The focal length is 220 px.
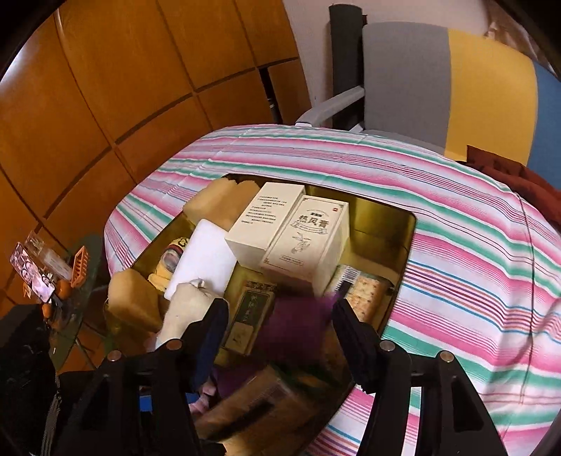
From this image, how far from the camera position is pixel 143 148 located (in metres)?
0.61

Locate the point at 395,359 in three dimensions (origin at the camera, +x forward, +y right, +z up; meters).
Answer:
(0.064, 0.043, -0.042)

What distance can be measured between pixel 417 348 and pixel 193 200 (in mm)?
304

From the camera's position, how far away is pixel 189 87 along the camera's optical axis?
62.0 centimetres

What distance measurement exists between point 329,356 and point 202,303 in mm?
105

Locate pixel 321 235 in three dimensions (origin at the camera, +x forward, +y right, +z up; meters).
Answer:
(0.184, 0.036, 0.009)

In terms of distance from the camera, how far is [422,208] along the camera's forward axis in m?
0.23

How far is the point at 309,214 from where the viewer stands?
0.665ft

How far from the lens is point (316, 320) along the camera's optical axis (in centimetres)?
16.4

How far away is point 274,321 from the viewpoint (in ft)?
0.55

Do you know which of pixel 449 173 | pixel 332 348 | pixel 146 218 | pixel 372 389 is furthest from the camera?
pixel 146 218

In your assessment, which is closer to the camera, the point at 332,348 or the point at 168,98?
the point at 332,348

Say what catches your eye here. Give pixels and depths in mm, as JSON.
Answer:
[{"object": "purple packet", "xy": [297, 323], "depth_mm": 164}, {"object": "cracker pack", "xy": [367, 293], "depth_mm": 168}]

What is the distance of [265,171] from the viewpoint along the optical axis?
0.37 m

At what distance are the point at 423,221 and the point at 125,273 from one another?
0.35 metres

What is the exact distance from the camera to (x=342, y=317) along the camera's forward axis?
9.9 cm

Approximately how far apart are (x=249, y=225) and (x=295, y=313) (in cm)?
9.6

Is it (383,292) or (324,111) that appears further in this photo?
(324,111)
